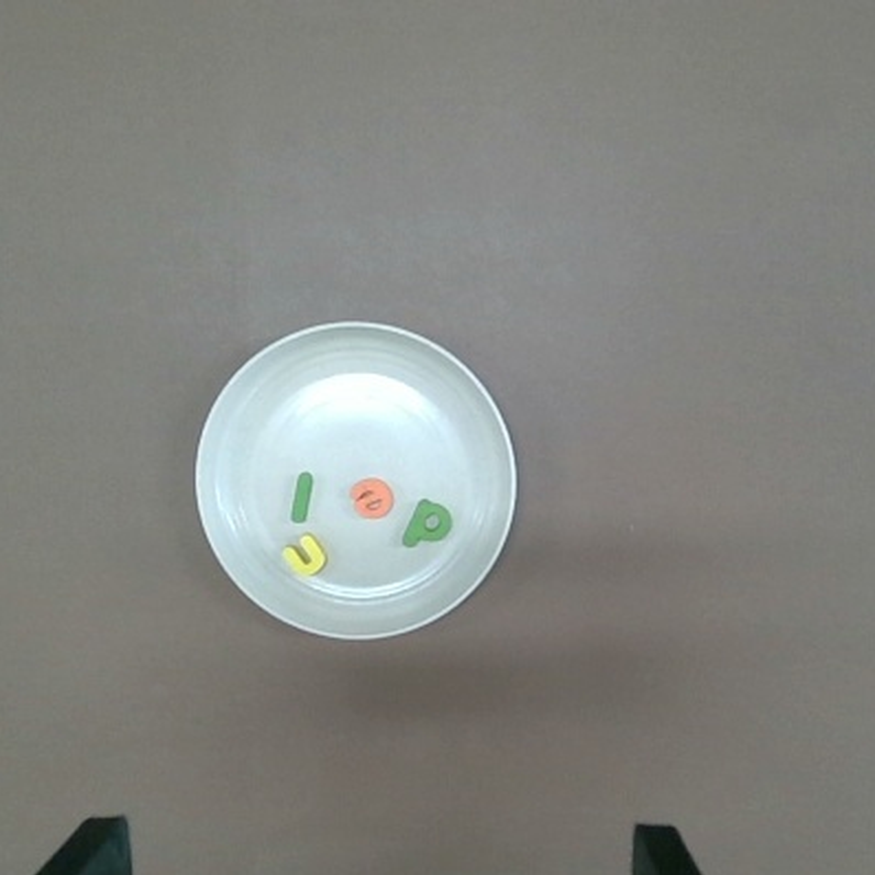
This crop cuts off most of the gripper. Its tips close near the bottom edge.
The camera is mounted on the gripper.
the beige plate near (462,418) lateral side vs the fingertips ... right
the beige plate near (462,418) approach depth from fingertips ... 388 mm
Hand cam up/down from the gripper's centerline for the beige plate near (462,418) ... up
